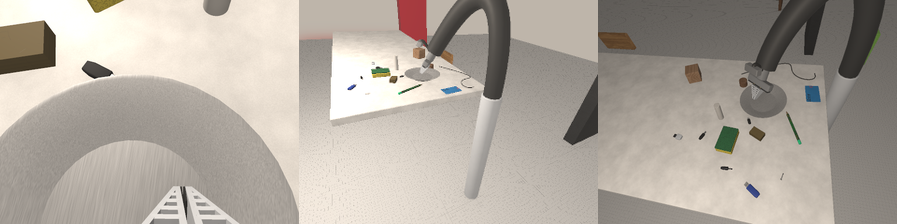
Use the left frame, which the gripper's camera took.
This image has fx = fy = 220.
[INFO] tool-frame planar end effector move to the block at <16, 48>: left 115mm; up 88mm
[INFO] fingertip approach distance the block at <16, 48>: 44mm
